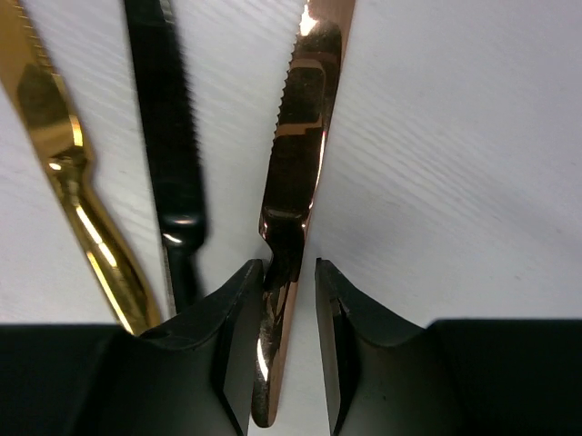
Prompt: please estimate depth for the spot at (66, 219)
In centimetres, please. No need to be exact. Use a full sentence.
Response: From the viewpoint of this photo, the spot at (66, 219) is 14 cm away.

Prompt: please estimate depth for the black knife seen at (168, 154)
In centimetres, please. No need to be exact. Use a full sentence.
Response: From the viewpoint of this photo, the black knife seen at (168, 154) is 13 cm away.

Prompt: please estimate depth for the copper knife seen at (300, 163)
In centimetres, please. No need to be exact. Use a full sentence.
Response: From the viewpoint of this photo, the copper knife seen at (300, 163) is 13 cm away.

